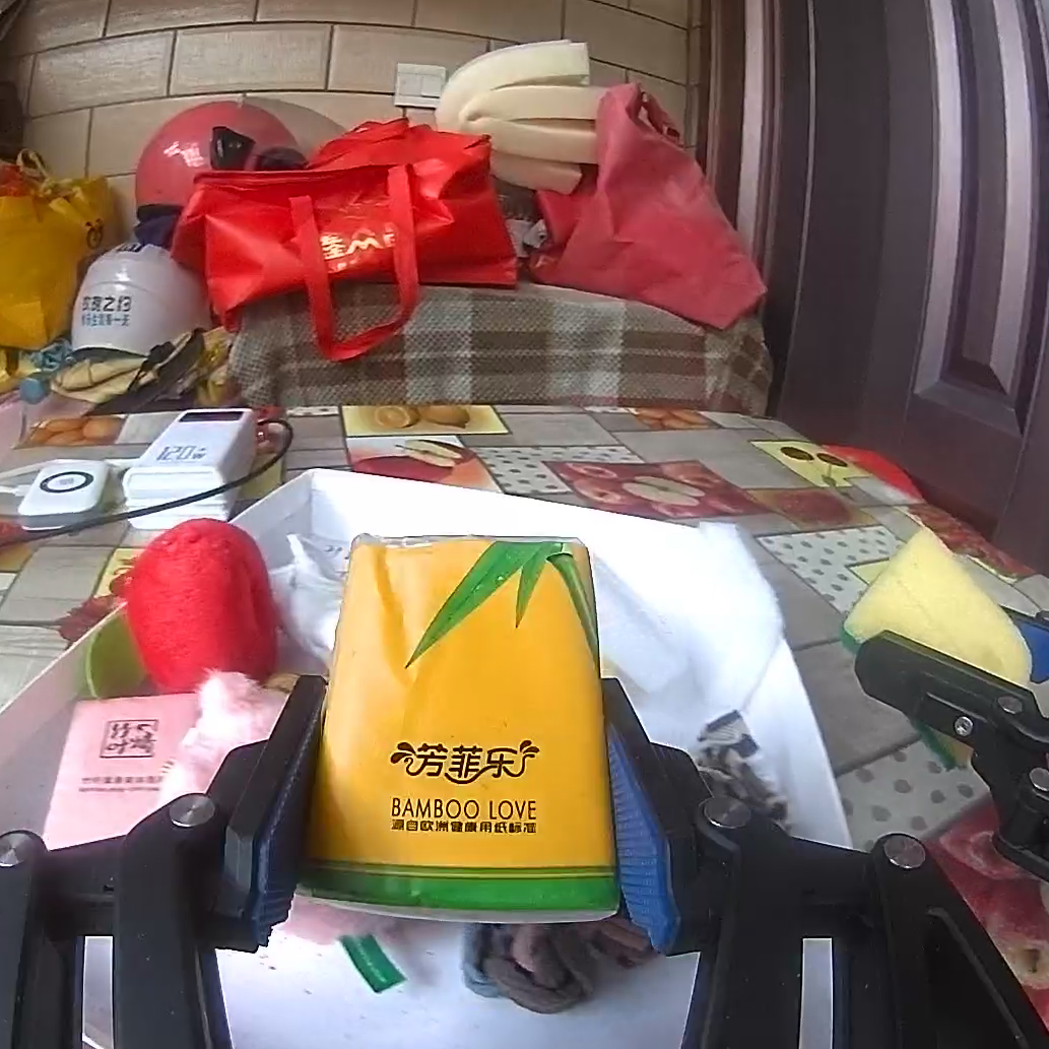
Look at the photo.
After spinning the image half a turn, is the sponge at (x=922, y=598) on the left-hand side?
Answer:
yes
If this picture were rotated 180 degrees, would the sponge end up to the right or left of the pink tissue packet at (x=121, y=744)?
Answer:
left
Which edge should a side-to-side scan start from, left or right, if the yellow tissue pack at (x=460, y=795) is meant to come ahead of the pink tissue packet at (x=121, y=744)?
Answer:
right
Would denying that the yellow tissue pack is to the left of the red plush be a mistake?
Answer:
no
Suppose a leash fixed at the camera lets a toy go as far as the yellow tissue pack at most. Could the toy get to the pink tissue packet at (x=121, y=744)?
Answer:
no
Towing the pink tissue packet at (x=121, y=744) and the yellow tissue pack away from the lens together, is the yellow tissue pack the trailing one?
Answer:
yes
